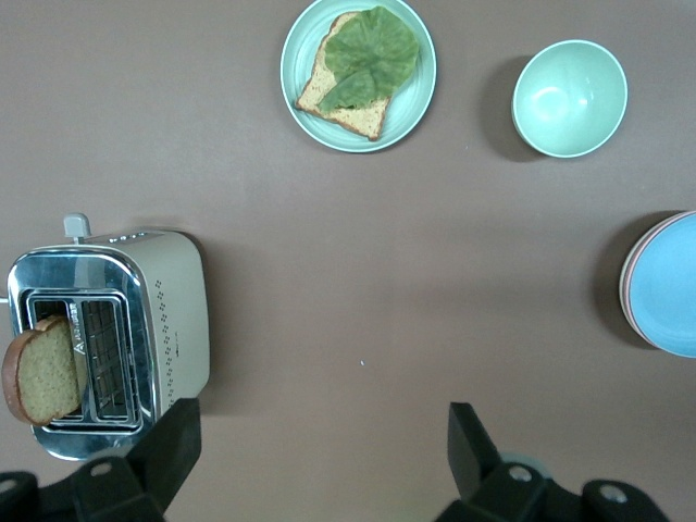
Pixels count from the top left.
how far away is the spot at pixel (611, 248) from the camera in this shot
58.5cm.
What's the distance from my viewpoint to the blue dish located at (669, 289)?
57.3cm.
Give me the range from the camera to the spot at pixel (593, 335).
61.0cm.
Looking at this photo, what's the depth of the spot at pixel (525, 345)?
61.6cm.
